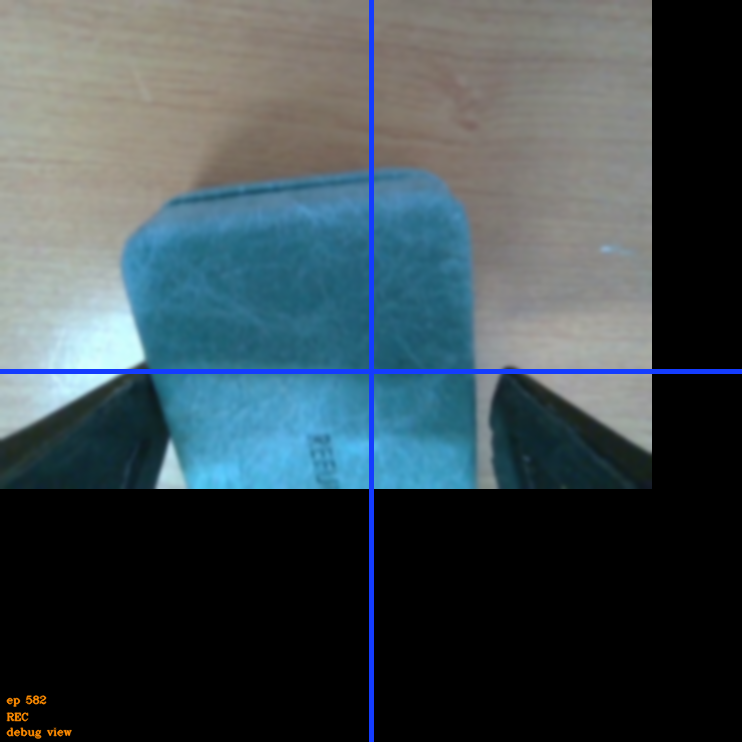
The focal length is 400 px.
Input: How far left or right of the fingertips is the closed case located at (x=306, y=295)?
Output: Something like 0.5cm to the left.
